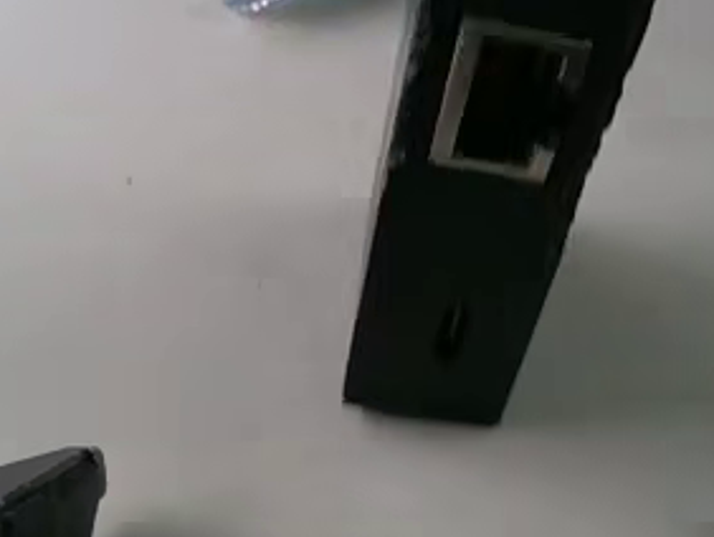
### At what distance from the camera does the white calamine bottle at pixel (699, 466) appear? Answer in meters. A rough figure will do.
No white calamine bottle in view, so I can't say.

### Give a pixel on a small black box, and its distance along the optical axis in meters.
(505, 122), 0.09 meters

